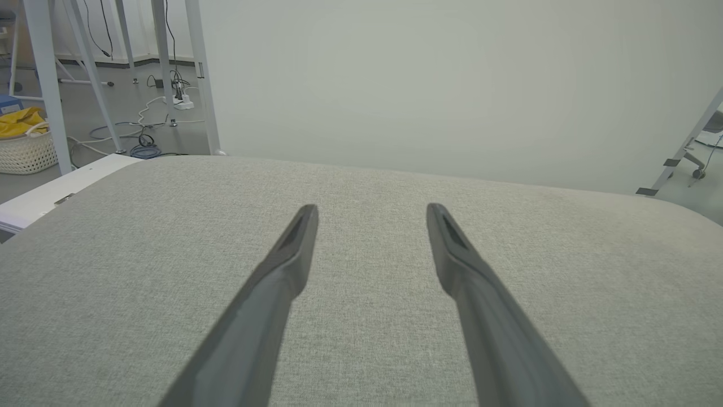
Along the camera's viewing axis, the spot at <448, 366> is 200 millimetres out.
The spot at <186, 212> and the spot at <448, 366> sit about 309 millimetres from each other.
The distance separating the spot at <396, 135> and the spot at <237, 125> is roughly 394 millimetres.
